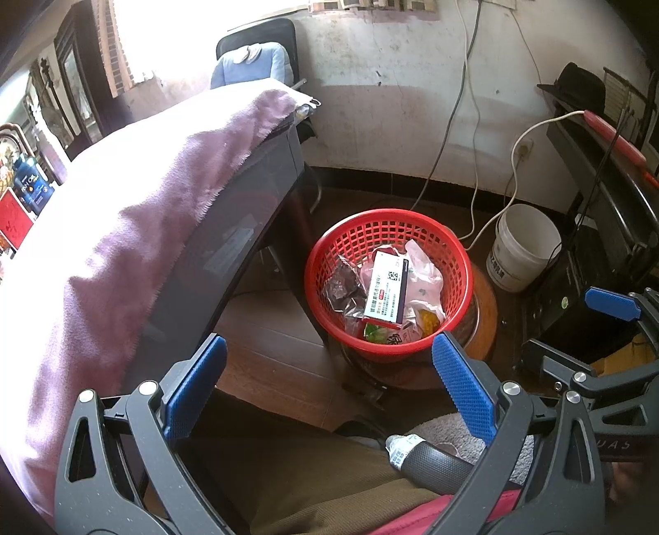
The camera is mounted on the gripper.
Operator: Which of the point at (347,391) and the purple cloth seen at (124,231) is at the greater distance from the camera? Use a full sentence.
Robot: Comparing the purple cloth seen at (124,231) and the point at (347,391), the more distant object is the point at (347,391).
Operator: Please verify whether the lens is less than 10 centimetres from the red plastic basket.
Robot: No.
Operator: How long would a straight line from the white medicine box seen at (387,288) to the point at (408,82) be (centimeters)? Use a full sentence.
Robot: The segment joining the white medicine box seen at (387,288) and the point at (408,82) has a length of 84.7 centimetres.
